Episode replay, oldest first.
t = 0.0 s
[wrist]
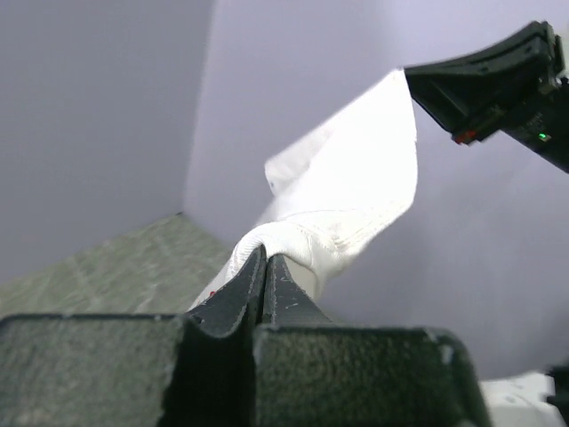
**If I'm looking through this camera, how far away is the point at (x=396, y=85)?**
roughly 13.1 in

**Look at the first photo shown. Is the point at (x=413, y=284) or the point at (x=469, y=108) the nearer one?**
the point at (x=469, y=108)

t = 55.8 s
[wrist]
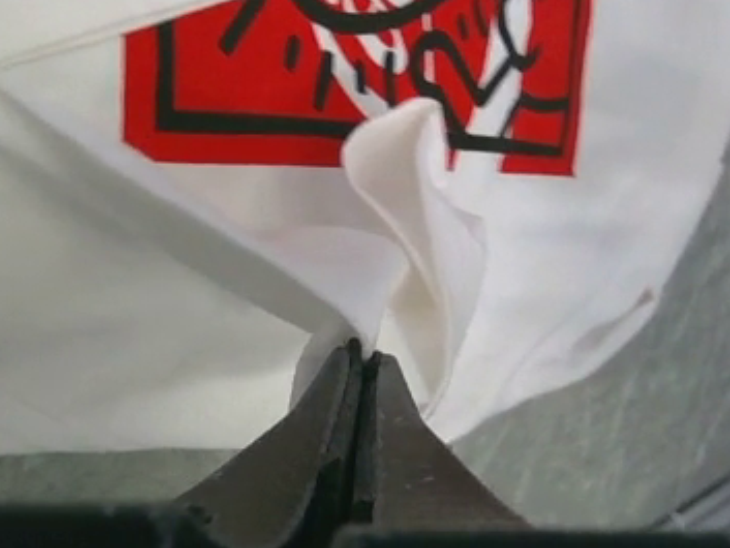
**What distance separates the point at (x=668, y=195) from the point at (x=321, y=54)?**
roughly 12.2 in

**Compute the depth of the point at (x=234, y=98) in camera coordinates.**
roughly 10.2 in

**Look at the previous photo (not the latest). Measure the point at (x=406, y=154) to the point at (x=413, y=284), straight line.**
roughly 23.3 in

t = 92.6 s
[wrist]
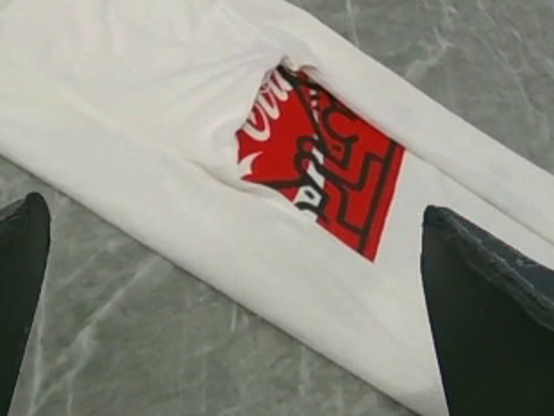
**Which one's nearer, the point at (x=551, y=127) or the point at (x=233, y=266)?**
the point at (x=233, y=266)

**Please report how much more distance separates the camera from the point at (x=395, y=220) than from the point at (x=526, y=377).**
roughly 19.8 in

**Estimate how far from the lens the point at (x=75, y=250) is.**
roughly 17.9 in

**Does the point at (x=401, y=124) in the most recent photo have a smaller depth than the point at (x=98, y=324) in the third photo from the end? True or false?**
false

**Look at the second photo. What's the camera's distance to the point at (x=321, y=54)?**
roughly 11.1 in

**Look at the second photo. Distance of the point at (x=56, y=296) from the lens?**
roughly 9.1 in

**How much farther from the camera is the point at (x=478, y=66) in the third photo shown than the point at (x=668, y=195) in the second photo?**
10.4 in

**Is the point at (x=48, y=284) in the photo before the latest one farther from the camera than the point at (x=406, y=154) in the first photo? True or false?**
false

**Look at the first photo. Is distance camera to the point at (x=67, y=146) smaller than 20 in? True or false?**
false

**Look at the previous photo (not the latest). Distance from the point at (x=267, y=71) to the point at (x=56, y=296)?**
roughly 3.9 in

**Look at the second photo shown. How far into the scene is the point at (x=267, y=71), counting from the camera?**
roughly 10.5 in

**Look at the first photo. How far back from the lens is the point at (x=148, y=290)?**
roughly 30.6 in

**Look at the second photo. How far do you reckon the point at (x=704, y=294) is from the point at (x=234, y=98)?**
roughly 17.2 in

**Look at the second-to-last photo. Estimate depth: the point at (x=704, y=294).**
roughly 22.8 in

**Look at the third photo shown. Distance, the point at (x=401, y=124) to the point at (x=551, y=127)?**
roughly 8.8 in

